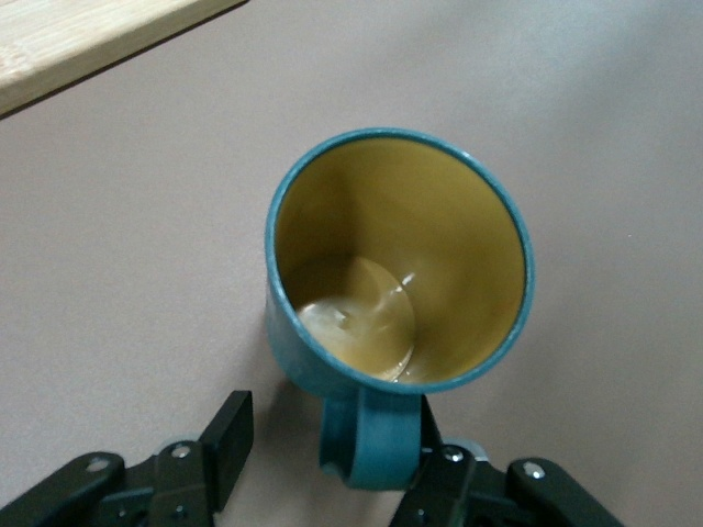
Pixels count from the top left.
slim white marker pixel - No slim white marker in view.
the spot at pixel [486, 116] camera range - 28.0 cm.
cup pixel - [397, 264]
